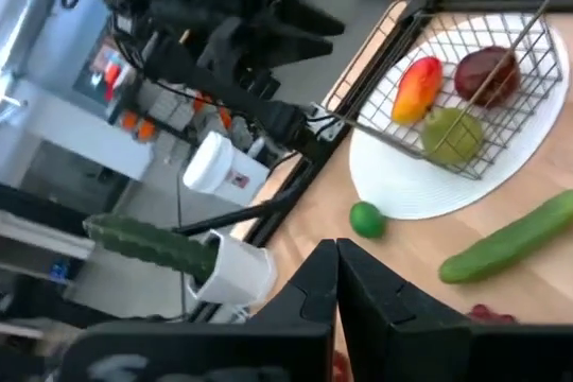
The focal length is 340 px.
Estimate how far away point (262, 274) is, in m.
0.69
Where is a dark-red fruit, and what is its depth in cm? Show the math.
Location: (480, 62)
Edges: (480, 50), (494, 107)
Size in pixels = √((494 − 480)² + (107 − 50)²) = 59 px
True size ≈ 7.8 cm
Depth = focal length × true size ÷ size in pixels = 340 × 7.8 ÷ 59 = 44.9 cm
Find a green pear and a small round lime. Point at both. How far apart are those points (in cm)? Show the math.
Green pear: at (465, 142), depth ≈ 44.6 cm
Small round lime: at (366, 219), depth ≈ 52.4 cm
Offset across the image ≈ 15.6 cm
Depth offset = 52.4 − 44.6 = 7.8 cm
Total distance = √(offset across the image² + depth offset²) = √(15.6² + 7.8²) = 17.4 cm
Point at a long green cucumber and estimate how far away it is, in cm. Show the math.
Location: (517, 239)
Edges: (507, 226), (525, 256)
Size in pixels = √((525 − 507)² + (256 − 226)²) = 35 px
True size ≈ 3.5 cm
Depth = focal length × true size ÷ size in pixels = 340 × 3.5 ÷ 35 = 34.0 cm
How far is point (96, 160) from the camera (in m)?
5.33
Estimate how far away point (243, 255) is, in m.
0.67
